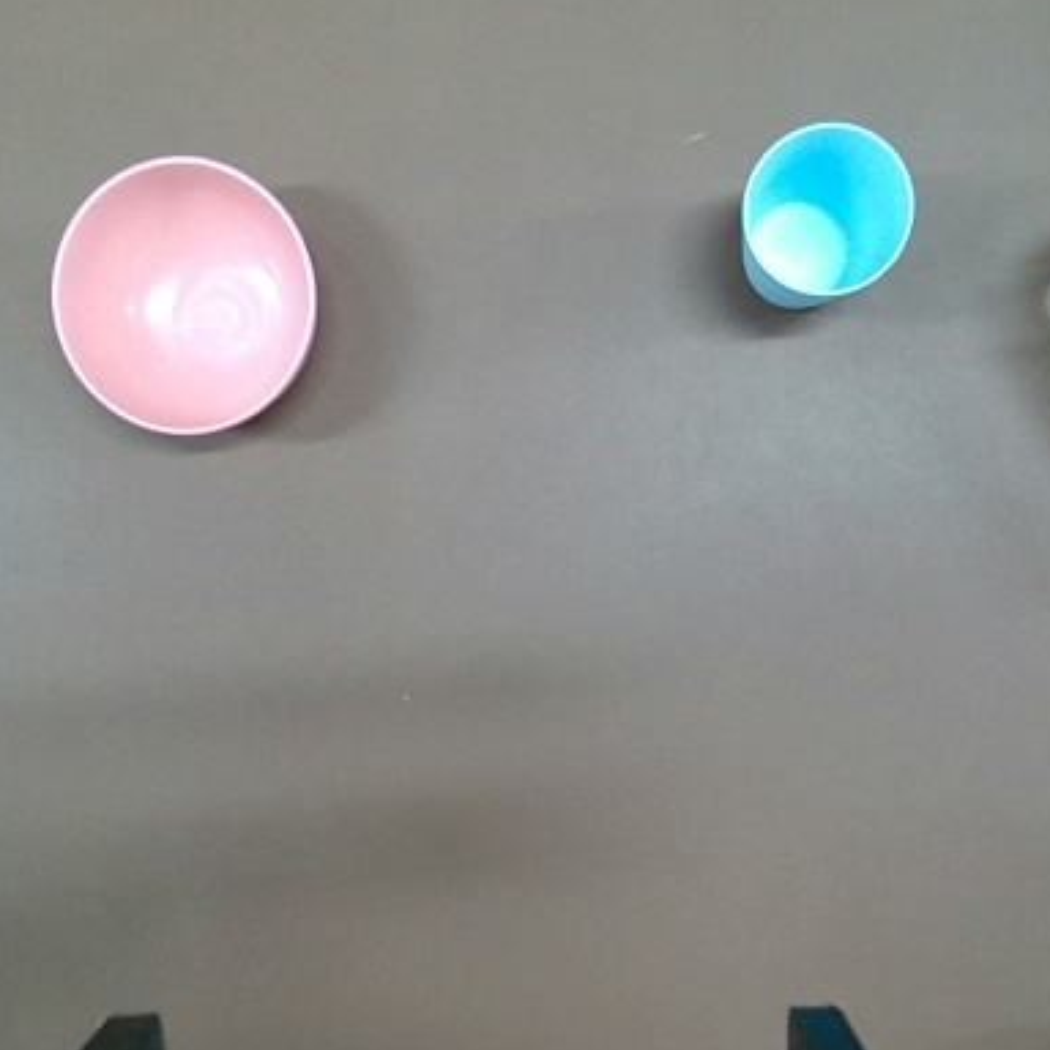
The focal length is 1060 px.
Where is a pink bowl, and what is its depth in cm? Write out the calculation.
Position in the image: (181, 277)
Edges: (122, 173), (245, 420)
Span in the image = sqrt((245 - 122)**2 + (420 - 173)**2) = 276 px
Actual span ~ 13.4 cm
Distance from the camera = focal length * actual span / span in the image = 1060 * 13.4 / 276 = 51.5 cm
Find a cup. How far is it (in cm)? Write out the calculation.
Position in the image: (827, 217)
Edges: (742, 216), (911, 216)
Span in the image = 911 - 742 = 169 px
Actual span ~ 8.4 cm
Distance from the camera = focal length * actual span / span in the image = 1060 * 8.4 / 169 = 52.7 cm
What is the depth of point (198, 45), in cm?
56.2
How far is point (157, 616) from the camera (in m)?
0.60
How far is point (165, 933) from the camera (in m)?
0.62
